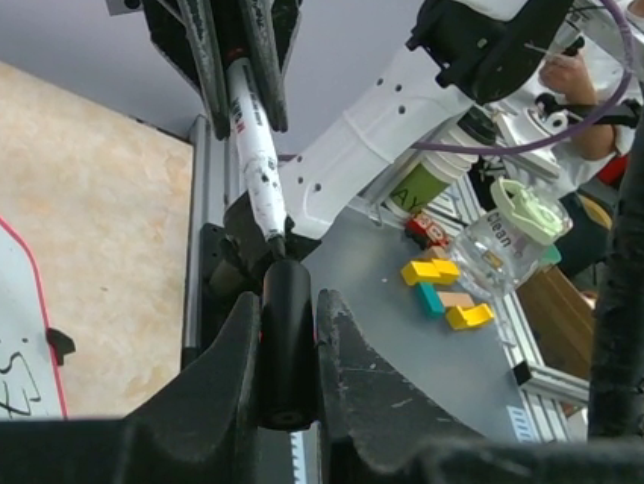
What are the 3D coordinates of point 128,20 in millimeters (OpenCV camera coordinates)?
(-243, -276, 797)

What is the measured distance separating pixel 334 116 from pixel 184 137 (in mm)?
219

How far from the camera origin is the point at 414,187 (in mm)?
1030

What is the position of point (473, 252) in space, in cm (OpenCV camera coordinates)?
(23.3, 1.6, 102.8)

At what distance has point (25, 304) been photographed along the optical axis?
506mm

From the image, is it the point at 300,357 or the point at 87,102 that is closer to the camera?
the point at 300,357

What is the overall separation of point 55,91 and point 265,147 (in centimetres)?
68.9

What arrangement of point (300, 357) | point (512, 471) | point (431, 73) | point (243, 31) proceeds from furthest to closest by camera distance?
point (431, 73) → point (243, 31) → point (300, 357) → point (512, 471)

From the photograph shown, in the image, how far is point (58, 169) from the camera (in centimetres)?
69.7

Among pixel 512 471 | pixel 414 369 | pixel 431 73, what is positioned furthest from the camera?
pixel 414 369

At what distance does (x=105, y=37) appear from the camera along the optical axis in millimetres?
809

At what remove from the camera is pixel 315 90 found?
2.989 ft

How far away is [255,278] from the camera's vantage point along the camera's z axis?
637 millimetres

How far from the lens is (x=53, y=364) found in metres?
0.518

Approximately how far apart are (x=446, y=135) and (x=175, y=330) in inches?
19.81

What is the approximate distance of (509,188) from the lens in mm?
984

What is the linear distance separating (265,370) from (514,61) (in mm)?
455

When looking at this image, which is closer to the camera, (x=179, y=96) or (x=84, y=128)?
(x=84, y=128)

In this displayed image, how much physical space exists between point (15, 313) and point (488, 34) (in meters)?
0.420

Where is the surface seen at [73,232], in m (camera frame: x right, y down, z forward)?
(-0.254, -0.009, 0.655)

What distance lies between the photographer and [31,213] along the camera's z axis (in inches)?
25.06

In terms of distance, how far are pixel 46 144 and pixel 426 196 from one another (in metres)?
0.578

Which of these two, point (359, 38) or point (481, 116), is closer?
point (359, 38)
